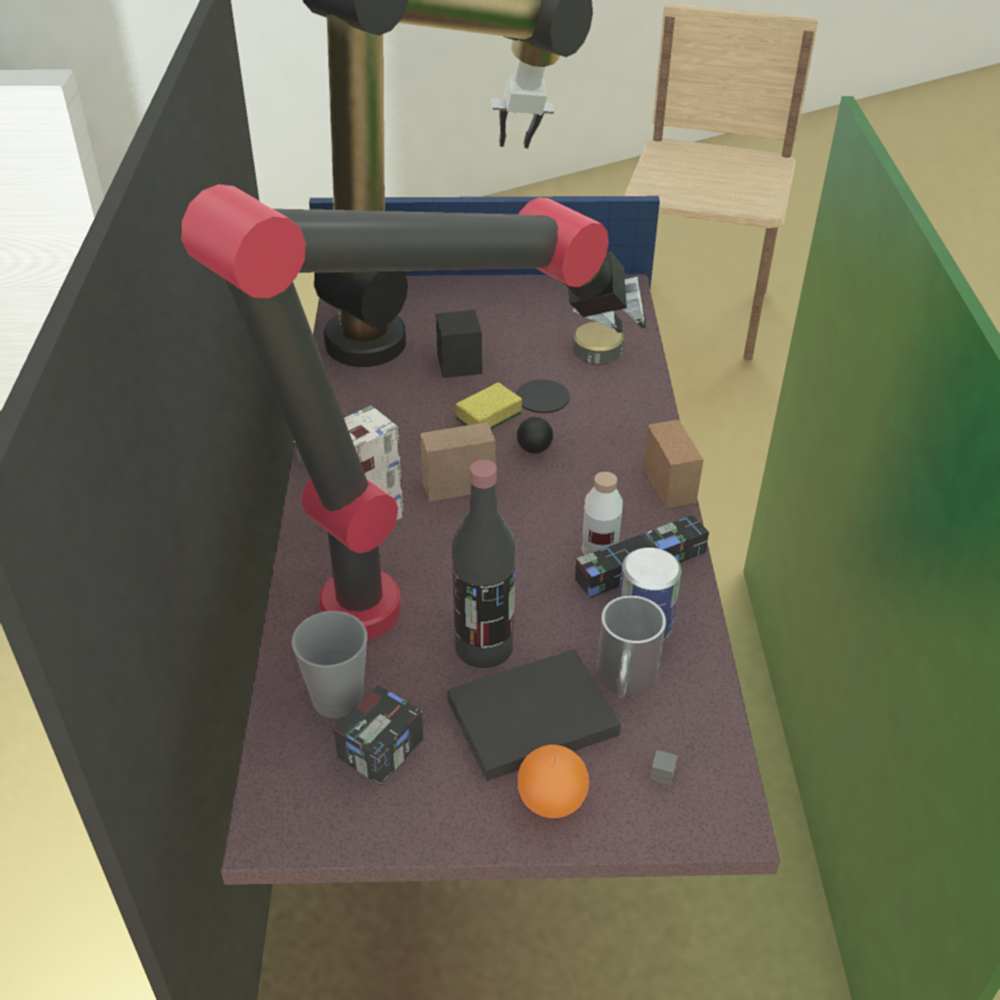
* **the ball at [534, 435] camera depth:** 5.8ft
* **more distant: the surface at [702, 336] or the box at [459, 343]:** The surface at [702, 336]
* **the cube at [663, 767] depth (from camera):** 4.4ft
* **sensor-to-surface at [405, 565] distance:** 5.3ft
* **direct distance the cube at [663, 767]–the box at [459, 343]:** 2.8ft
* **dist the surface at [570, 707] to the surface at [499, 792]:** 0.5ft
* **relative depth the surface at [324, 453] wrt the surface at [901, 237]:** -1.4ft
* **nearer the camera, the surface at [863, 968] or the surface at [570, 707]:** The surface at [570, 707]
